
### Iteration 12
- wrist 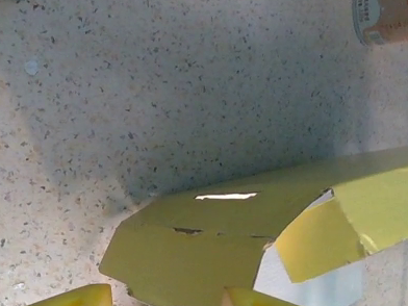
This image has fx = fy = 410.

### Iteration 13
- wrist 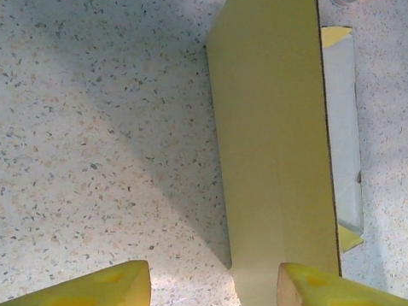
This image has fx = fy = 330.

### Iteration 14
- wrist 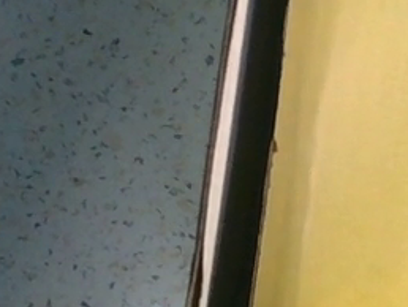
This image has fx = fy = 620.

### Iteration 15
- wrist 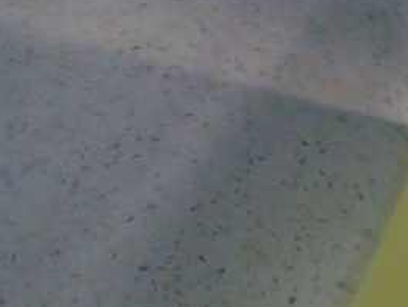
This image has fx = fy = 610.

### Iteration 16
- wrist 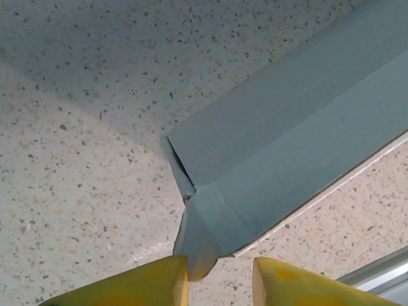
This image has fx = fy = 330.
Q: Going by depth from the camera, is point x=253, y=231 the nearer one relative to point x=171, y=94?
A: Yes.
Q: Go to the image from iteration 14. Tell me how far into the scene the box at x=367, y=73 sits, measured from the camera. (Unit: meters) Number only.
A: 0.090
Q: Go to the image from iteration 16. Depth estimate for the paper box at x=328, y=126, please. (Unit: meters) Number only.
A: 0.116
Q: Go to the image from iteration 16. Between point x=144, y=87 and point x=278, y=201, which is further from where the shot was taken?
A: point x=144, y=87
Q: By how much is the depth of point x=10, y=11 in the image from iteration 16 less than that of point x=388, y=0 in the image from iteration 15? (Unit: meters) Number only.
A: 0.139
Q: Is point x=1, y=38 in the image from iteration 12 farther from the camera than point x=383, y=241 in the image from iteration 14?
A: Yes.
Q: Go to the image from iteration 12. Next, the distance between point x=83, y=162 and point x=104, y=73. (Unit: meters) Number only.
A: 0.055
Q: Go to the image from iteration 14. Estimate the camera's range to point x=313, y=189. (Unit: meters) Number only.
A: 0.089
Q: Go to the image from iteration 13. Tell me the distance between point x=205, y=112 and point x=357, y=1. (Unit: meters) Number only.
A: 0.206
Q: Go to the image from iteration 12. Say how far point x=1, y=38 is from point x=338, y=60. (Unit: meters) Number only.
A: 0.310
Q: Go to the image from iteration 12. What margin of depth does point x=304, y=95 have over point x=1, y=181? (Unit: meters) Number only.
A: 0.169
